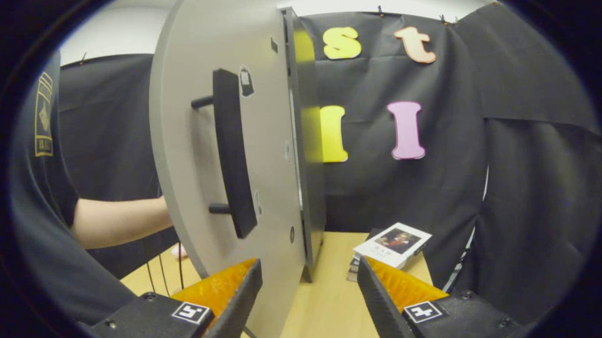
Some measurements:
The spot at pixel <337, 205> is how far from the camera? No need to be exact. From where the picture was taken, the spot at pixel <337, 205> is about 89cm away.
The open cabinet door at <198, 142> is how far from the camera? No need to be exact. From where the picture was taken, the open cabinet door at <198, 142> is about 14cm away.
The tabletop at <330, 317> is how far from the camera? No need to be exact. From where the picture was taken, the tabletop at <330, 317> is about 36cm away.
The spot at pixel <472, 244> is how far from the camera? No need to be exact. From where the picture was taken, the spot at pixel <472, 244> is about 67cm away.
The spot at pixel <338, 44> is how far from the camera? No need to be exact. From where the picture was taken, the spot at pixel <338, 44> is about 77cm away.
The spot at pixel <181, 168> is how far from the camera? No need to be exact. From where the picture was taken, the spot at pixel <181, 168> is about 12cm away.
